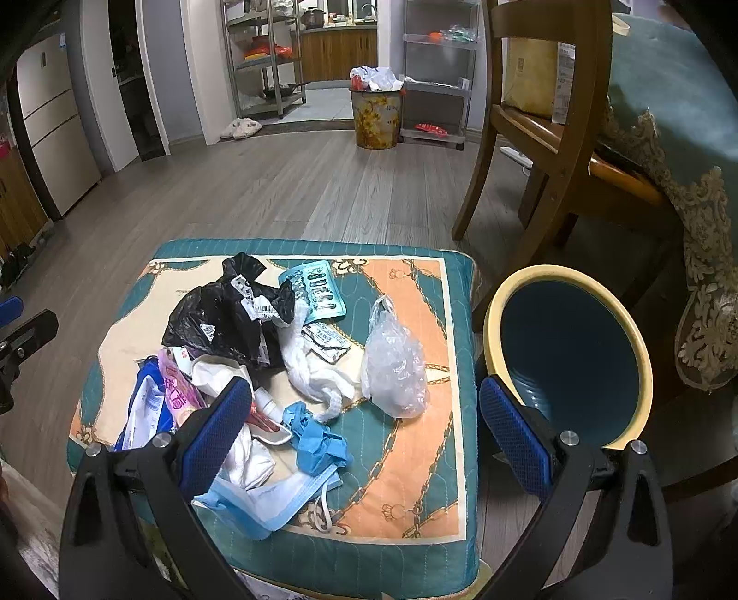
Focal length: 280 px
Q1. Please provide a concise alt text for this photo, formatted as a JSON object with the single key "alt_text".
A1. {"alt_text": "Two gripper jaws in front of a cloth-covered surface strewn with plastic bags, wrappers and a face mask, beside an open bin in a home."}

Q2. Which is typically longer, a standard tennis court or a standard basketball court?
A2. A standard basketball court is typically longer than a standard tennis court.

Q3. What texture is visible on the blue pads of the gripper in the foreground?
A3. The blue pads have a fine, grid-like raised texture.

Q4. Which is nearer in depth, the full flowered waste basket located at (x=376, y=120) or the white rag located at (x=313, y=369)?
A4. the white rag

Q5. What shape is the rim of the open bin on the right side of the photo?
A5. The rim of the bin is round.

